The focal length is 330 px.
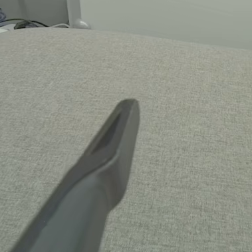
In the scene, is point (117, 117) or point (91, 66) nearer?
point (117, 117)

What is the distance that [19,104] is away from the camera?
0.335 metres

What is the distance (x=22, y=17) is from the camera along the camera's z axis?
1.314m

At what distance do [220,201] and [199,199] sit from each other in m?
0.015

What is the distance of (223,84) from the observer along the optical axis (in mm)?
342

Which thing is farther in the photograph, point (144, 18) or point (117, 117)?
point (144, 18)

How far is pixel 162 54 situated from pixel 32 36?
0.183 meters

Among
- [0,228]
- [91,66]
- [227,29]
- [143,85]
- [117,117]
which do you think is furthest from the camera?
[227,29]

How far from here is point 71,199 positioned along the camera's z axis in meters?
0.075

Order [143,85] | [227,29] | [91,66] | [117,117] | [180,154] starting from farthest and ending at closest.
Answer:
[227,29], [91,66], [143,85], [180,154], [117,117]

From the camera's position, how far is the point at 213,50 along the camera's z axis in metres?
0.417

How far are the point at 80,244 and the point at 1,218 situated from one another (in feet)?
0.631

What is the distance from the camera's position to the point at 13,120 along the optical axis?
12.49 inches

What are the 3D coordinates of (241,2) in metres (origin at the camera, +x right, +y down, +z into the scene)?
(0.222, -0.239, 0.582)

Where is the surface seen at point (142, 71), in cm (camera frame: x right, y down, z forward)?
(1.9, -6.2, 36.8)

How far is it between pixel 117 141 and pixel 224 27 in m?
0.613

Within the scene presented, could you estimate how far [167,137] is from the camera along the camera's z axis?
287 millimetres

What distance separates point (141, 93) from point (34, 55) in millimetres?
153

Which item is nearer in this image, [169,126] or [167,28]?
[169,126]

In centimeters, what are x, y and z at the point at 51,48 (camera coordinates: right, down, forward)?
(-9.2, -9.8, 42.1)

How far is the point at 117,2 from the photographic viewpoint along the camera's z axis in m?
0.672

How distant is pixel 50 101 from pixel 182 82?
0.137m

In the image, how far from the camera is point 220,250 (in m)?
0.214
